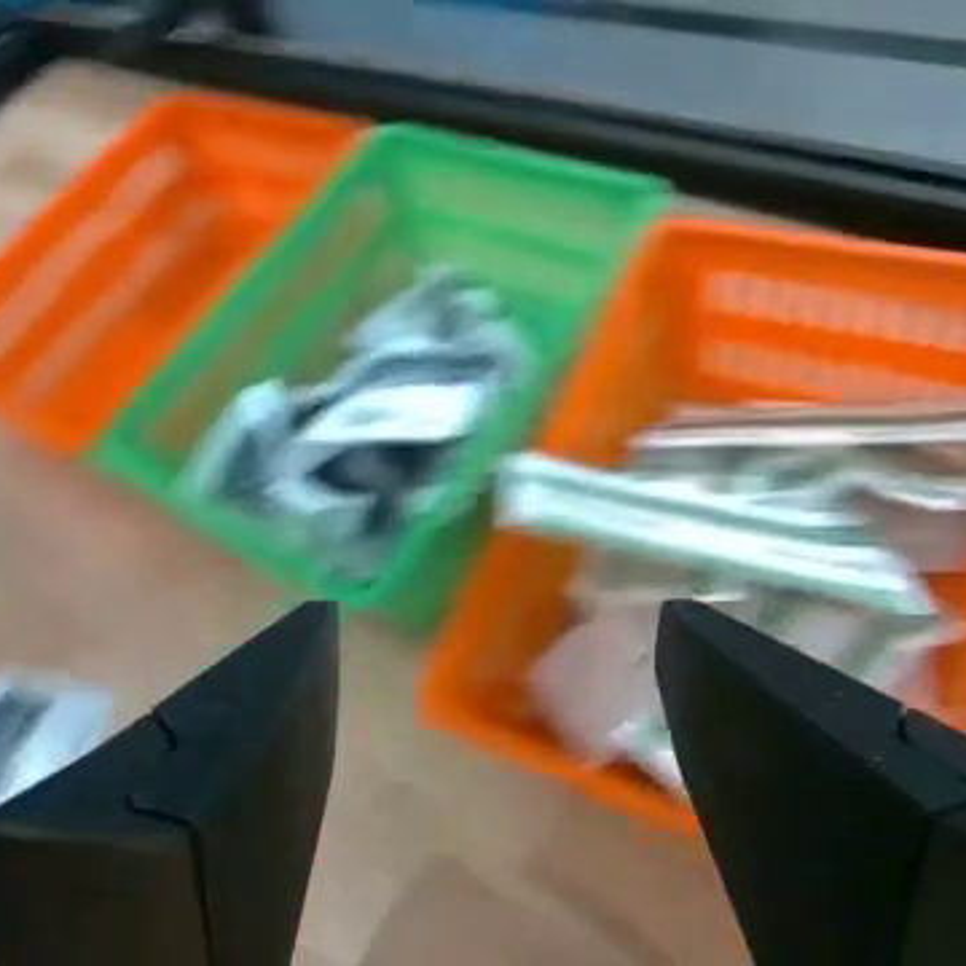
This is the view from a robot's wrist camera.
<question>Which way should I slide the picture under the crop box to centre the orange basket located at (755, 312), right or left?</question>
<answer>left</answer>
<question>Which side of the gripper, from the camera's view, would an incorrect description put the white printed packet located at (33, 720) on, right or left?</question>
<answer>right</answer>
